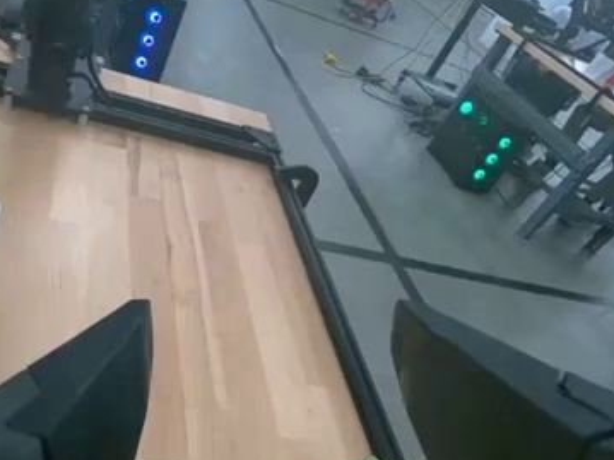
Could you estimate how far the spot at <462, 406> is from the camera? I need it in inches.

approximately 3.3 inches

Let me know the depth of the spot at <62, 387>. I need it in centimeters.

approximately 6.4 centimeters

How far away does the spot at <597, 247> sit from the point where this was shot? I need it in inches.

approximately 160.6 inches

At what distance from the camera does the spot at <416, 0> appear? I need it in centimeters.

approximately 535.5 centimeters

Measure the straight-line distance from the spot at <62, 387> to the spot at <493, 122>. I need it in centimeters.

approximately 395.0 centimeters

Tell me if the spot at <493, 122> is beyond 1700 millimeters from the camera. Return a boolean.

true

